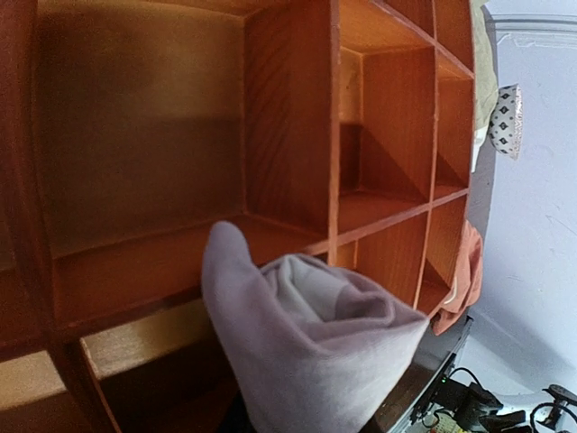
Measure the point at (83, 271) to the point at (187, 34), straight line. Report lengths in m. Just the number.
0.087

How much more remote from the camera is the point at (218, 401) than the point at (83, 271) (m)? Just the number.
0.059

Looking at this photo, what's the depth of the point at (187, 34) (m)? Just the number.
0.090

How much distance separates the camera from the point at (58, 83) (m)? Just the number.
0.065

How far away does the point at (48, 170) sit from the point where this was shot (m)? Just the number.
0.070

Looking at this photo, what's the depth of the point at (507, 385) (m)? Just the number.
0.640

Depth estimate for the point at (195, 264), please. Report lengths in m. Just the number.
0.079

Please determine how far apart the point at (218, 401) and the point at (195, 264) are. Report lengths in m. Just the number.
0.090

